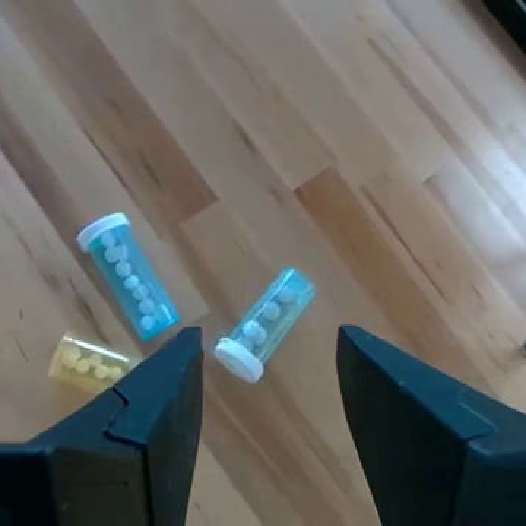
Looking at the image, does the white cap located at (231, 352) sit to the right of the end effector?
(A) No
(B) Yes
A
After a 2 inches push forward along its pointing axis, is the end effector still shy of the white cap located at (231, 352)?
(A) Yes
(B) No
A
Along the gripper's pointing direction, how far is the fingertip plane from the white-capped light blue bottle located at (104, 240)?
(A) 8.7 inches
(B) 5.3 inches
B
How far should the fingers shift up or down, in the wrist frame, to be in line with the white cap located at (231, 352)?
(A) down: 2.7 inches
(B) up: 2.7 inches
A
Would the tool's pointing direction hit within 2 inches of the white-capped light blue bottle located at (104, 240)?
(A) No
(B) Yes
A
